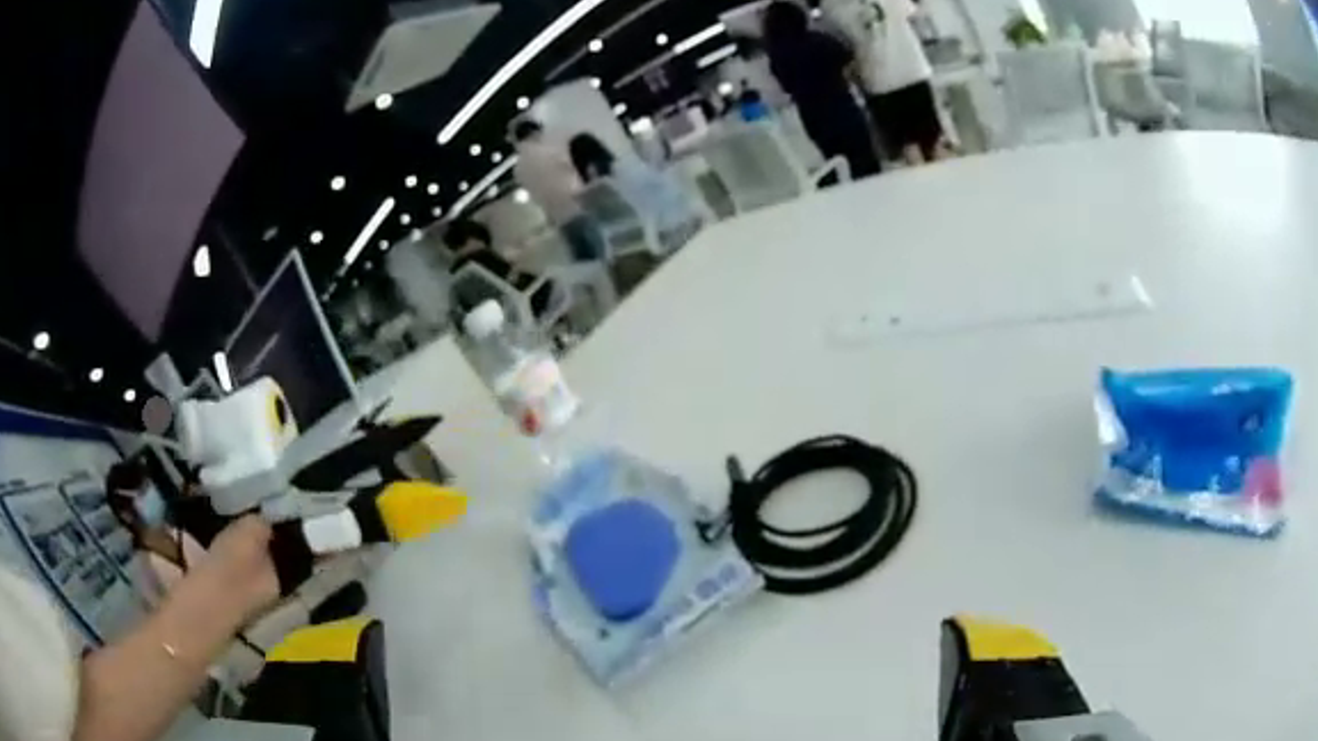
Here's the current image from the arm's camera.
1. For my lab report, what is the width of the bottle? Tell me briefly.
Measured across, the bottle comes to 2.3 inches.
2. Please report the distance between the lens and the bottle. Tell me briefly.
The distance between the lens and the bottle is 14.9 inches.
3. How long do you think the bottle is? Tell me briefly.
A ruler laid along the bottle would read about 5.0 inches.
